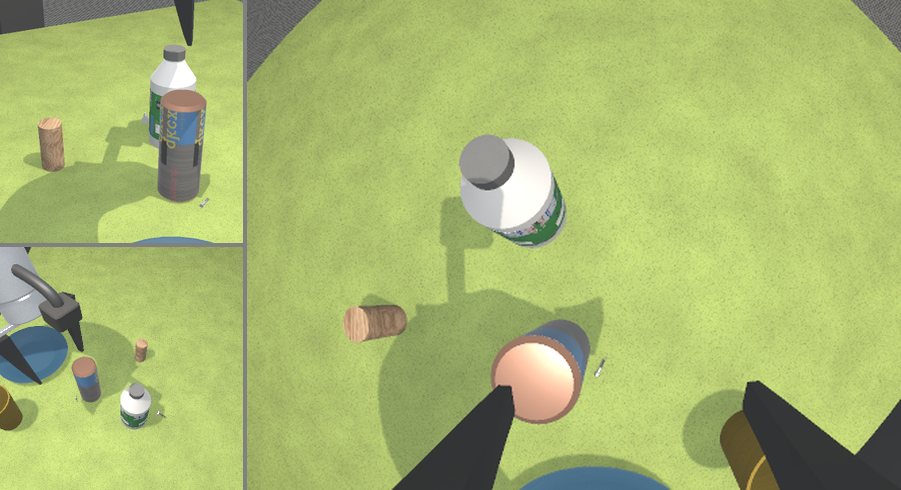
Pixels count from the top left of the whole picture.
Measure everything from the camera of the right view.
In the gripper's forward direction, the gap from the tips to the can at pixel (x=544, y=370) measures 5.9 centimeters.
In the gripper's forward direction, the gap from the tips to the cylinder at pixel (x=373, y=321) measures 13.4 centimeters.
In the gripper's forward direction, the gap from the tips to the bottle measures 10.4 centimeters.
